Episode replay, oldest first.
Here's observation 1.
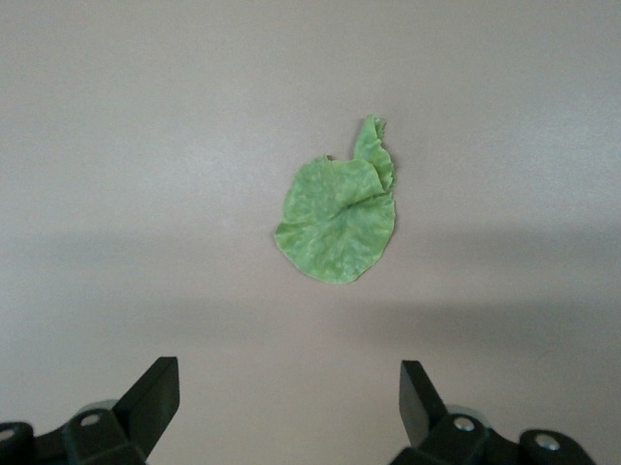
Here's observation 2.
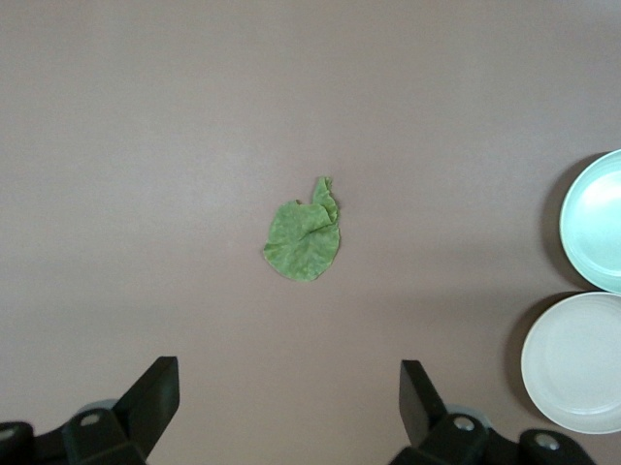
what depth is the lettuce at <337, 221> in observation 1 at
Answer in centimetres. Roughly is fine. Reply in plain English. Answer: The camera sees the lettuce at <337, 221> in observation 1 at a depth of 34 cm.
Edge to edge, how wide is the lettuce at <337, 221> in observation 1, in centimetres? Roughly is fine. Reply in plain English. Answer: The lettuce at <337, 221> in observation 1 has a width of 10 cm.
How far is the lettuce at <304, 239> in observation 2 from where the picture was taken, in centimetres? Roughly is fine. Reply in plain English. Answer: The range from the camera to the lettuce at <304, 239> in observation 2 is 54 cm.
